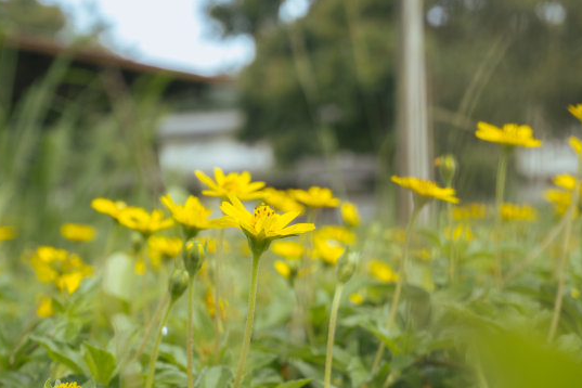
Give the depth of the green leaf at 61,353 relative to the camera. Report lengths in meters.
approx. 0.252 m
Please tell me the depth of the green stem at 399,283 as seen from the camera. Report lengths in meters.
approx. 0.272 m
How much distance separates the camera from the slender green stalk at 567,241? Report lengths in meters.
approx. 0.269 m
